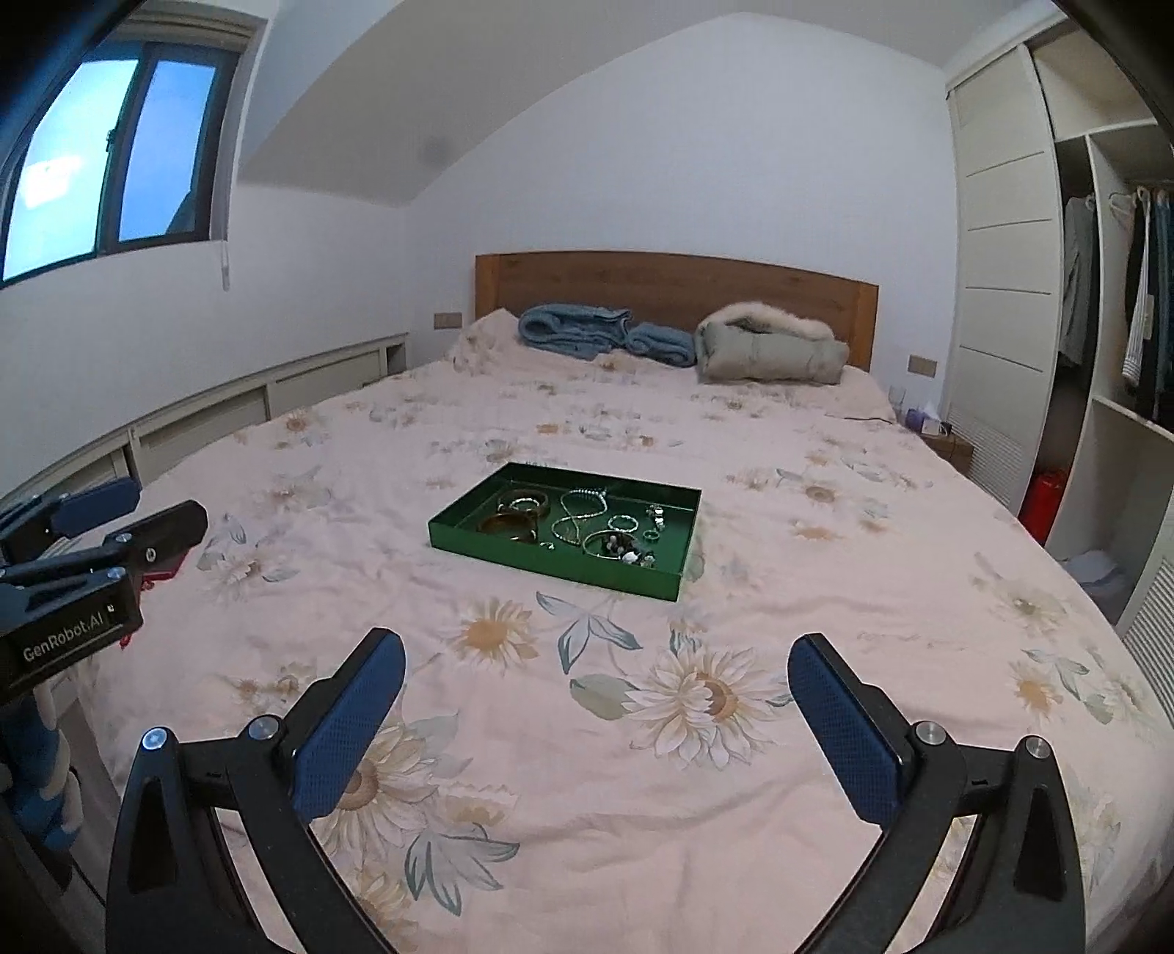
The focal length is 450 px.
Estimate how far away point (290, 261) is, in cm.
128.2
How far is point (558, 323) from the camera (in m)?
1.627
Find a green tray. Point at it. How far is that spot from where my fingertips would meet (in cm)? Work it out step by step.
Where the fingertips would meet: pixel (600, 625), depth ≈ 12.9 cm
Green tray: pixel (621, 501), depth ≈ 65.3 cm
Forward = object depth - fingertip depth = 65.3 - 12.9 = 52.4 cm
Right of the fingertips ≈ 3.5 cm
Down from the fingertips ≈ -3.5 cm
Straight-line distance = sqrt(forward^2 + right^2 + down^2) = sqrt(52.4^2 + 3.5^2 + (-3.5)^2) = 52.6 cm
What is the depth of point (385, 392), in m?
1.208
